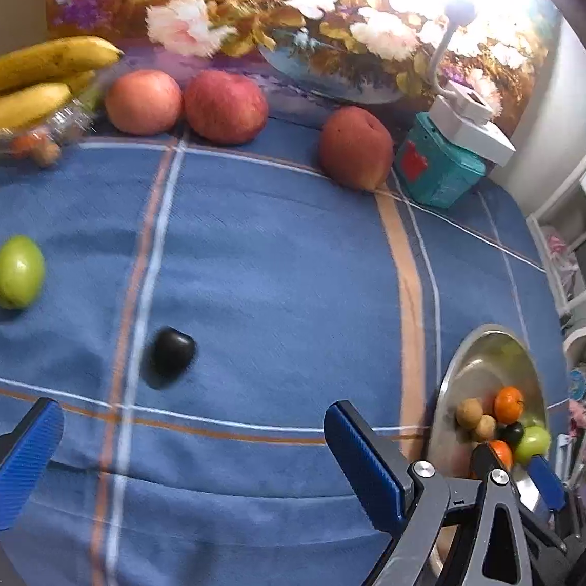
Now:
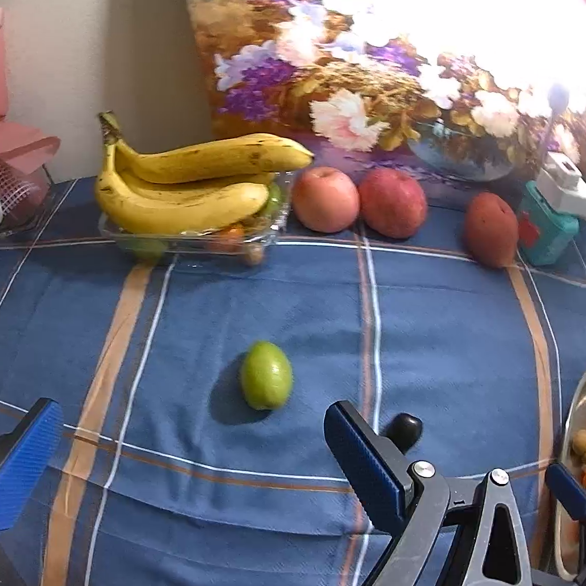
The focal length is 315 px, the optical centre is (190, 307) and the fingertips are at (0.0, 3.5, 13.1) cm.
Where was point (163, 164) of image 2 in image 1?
out of view
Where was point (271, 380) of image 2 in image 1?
[13, 275]
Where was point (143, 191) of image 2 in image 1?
out of view
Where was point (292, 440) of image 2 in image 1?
[37, 345]
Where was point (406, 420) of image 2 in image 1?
[174, 337]
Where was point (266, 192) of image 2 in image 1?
[66, 91]
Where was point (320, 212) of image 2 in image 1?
[130, 112]
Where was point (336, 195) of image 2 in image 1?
[148, 93]
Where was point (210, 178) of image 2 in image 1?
[22, 83]
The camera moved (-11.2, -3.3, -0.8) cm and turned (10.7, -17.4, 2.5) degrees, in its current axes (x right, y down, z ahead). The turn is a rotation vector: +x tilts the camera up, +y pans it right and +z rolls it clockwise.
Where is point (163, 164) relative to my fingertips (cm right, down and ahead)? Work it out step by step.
In image 1: out of view, so can't triangulate
Depth by eye ≈ 28.3 cm
Right of the camera ≈ -2.6 cm
Down from the camera ≈ -13.9 cm
From the fingertips = (right, down, depth) − fingertips = (-2.6, -13.9, 28.3) − (0.0, 3.5, 13.1) = (-2.6, -17.4, 15.2) cm
Would the fingertips close on that exact spot? no
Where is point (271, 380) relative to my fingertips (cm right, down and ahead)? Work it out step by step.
In image 1: (13, 275)
Lens distortion: too large to triangulate
Depth by eye ≈ 20.8 cm
Right of the camera ≈ 5.6 cm
Down from the camera ≈ 5.0 cm
From the fingertips = (right, down, depth) − fingertips = (5.6, 5.0, 20.8) − (0.0, 3.5, 13.1) = (5.6, 1.5, 7.7) cm
Would the fingertips close on that exact spot? no
